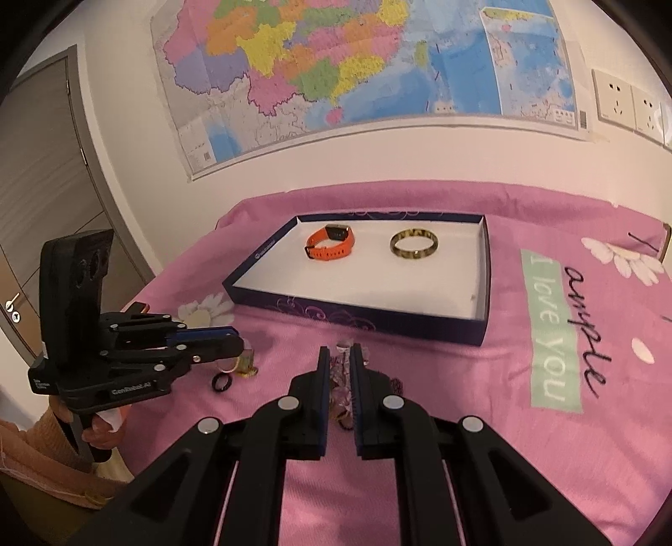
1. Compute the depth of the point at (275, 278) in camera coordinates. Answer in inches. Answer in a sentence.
Looking through the camera, the point at (275, 278) is about 13.4 in away.
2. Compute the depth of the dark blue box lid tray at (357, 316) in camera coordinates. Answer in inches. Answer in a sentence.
Looking through the camera, the dark blue box lid tray at (357, 316) is about 8.8 in away.
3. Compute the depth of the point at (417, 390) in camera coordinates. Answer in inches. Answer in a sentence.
Looking through the camera, the point at (417, 390) is about 6.8 in away.
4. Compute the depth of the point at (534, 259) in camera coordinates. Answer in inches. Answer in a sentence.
Looking through the camera, the point at (534, 259) is about 9.1 in away.
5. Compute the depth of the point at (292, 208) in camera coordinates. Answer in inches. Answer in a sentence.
Looking through the camera, the point at (292, 208) is about 20.5 in away.
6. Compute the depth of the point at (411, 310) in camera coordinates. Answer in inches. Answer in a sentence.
Looking through the camera, the point at (411, 310) is about 9.3 in away.
